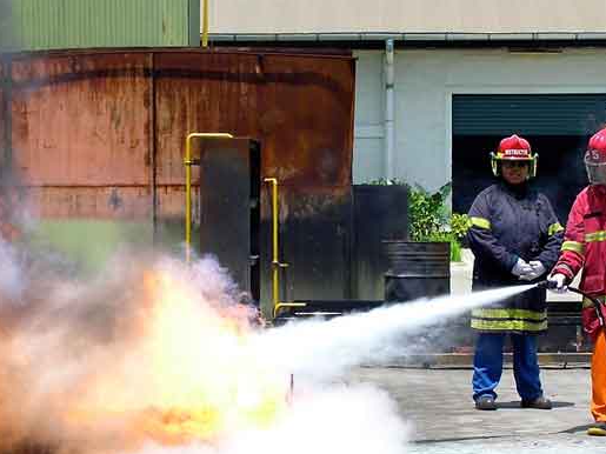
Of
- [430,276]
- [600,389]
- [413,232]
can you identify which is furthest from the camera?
[413,232]

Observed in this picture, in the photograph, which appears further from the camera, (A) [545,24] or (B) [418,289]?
(A) [545,24]

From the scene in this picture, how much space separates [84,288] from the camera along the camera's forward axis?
8.07m

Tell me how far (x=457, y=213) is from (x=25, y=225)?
3079 centimetres

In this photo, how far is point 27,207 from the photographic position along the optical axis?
29.7 ft

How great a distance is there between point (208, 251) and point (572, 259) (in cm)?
295

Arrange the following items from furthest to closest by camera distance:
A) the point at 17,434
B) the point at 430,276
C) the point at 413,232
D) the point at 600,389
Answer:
the point at 413,232, the point at 430,276, the point at 600,389, the point at 17,434

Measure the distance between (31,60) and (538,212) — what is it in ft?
21.9

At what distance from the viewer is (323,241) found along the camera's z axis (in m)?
16.5

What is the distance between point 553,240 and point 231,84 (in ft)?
18.3

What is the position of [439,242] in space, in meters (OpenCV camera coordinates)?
(1.38, 0.16, 15.41)

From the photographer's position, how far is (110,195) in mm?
15891

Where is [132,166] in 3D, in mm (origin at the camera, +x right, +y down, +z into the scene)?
(-1786, -634, 15920)

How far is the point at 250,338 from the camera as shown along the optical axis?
811 centimetres

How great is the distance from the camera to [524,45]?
1410 inches

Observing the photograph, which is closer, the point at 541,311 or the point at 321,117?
the point at 541,311

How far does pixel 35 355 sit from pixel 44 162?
804 centimetres

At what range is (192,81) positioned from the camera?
16008mm

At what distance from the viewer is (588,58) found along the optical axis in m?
35.9

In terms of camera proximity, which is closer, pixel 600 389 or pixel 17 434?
pixel 17 434

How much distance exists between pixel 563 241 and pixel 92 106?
6306mm

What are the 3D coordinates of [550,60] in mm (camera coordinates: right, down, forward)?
(5798, -3907, 35889)

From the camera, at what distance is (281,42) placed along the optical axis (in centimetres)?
3615
